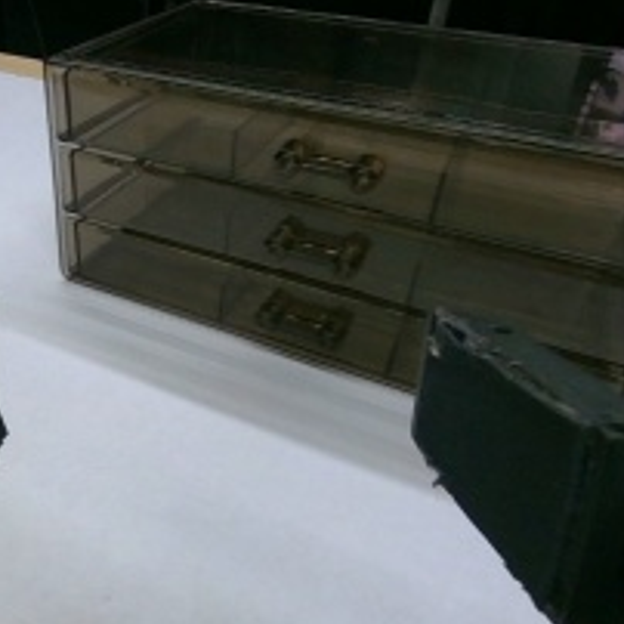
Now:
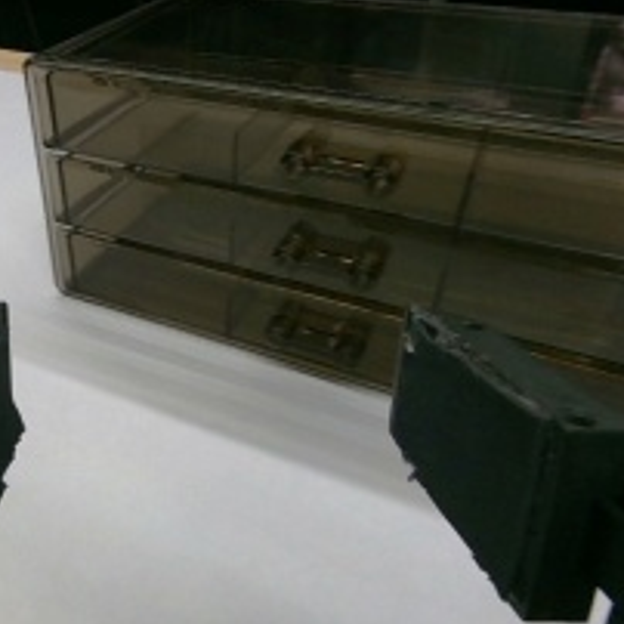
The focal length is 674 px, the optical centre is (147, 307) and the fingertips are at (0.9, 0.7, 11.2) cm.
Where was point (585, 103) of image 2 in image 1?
[558, 124]
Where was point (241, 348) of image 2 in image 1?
[229, 332]
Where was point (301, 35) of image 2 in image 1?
[300, 49]
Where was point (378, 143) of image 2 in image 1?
[364, 145]
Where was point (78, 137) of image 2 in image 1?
[91, 132]
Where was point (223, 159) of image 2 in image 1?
[223, 155]
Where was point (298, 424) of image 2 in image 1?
[281, 402]
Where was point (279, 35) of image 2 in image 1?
[280, 51]
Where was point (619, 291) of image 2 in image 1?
[574, 285]
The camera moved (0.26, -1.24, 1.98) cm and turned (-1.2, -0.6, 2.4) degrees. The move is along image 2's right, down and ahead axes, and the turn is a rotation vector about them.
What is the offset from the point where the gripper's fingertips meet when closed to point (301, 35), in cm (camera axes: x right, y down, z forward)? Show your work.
Match in image 1: (300, 49)
Lens distortion: small
With the camera's turn undone = (300, 49) rotated by (1.2, 0.6, -2.4) degrees = (297, 26)
Disparity in y = 26 − 35 = -9 px, too small to triangulate
Depth ≈ 31.6 cm
Right of the camera ≈ 7.3 cm
Down from the camera ≈ -12.9 cm
Offset = (right, down, depth) − fingertips = (7.3, -12.9, 31.6) − (0.9, 0.7, 11.2) = (6.4, -13.6, 20.4) cm
Is that point where the fingertips would close? no
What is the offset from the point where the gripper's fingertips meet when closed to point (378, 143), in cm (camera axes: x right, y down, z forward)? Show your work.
Match in image 1: (364, 145)
Lens distortion: small
With the camera's turn undone = (364, 145) rotated by (1.2, 0.6, -2.4) degrees = (366, 120)
Disparity in y = 120 − 143 = -23 px
Pixels from centre = 120 − 307 = -187 px
Depth = (focal length × move down − pixels from centre × move ahead) / disparity = (674 × (-1.24) − (-187) × 1.98) / (-23) = (-835.76 − (-370.26)) / (-23) = -465.5 / (-23) = 20.2 cm
Right of the camera = (x − centre x) × depth / focal length = (378 − 147) × 20.2 / 674 = 6.9 cm
Down from the camera = (y − centre y) × depth / focal length = (143 − 307) × 20.2 / 674 = -4.9 cm
Offset = (right, down, depth) − fingertips = (6.9, -4.9, 20.2) − (0.9, 0.7, 11.2) = (6.0, -5.6, 9.0) cm
Is that point where the fingertips would close? no
